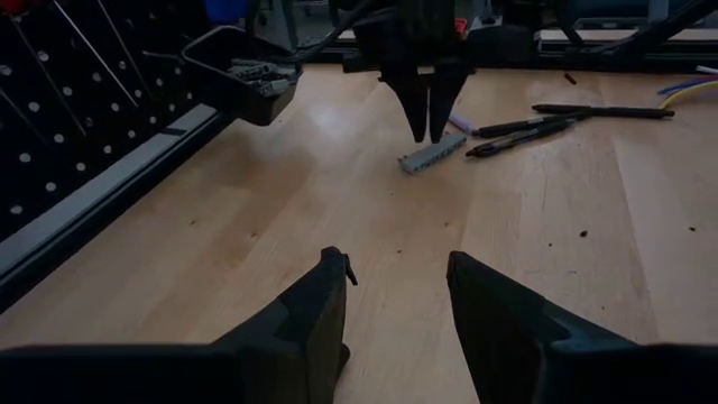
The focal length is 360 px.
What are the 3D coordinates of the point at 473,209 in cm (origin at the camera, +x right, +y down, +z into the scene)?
(10.2, 0.4, 33.1)

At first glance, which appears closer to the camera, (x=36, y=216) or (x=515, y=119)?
(x=36, y=216)

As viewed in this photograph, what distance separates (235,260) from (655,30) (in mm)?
585

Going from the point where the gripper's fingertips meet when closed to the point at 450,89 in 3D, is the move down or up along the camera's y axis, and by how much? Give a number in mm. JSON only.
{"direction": "up", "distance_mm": 130}

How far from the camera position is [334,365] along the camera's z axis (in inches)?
3.44

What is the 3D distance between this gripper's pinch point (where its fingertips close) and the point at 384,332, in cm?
15.6

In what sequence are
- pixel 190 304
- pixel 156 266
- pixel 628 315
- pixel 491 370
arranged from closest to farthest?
pixel 491 370 → pixel 628 315 → pixel 190 304 → pixel 156 266

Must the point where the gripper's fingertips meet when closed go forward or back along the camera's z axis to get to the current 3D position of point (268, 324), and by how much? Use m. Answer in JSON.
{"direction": "back", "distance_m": 0.047}

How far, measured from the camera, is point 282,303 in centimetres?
7.1

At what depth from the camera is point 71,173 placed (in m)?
0.347

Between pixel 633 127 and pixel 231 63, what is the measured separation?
1.520ft

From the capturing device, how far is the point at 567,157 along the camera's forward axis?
0.372 m

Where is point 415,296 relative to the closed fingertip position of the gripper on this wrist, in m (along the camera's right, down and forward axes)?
(0.030, 0.049, 0.159)

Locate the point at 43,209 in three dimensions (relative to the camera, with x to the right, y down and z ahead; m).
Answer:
(-0.292, 0.004, 0.329)

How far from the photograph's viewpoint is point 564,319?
65 mm

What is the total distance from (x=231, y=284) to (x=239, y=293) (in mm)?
13

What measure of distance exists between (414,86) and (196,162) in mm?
279

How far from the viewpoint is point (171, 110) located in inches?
17.36

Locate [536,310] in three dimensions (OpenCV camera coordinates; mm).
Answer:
(33, 20, 68)

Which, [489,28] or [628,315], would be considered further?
[489,28]

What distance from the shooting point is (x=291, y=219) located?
0.350 m

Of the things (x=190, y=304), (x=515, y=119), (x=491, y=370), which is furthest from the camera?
(x=515, y=119)

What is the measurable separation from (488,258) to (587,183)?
0.452ft

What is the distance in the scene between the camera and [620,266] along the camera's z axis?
0.878ft

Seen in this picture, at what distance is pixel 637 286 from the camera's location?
0.253m

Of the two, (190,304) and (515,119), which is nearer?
(190,304)

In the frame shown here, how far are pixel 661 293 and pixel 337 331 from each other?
0.878ft
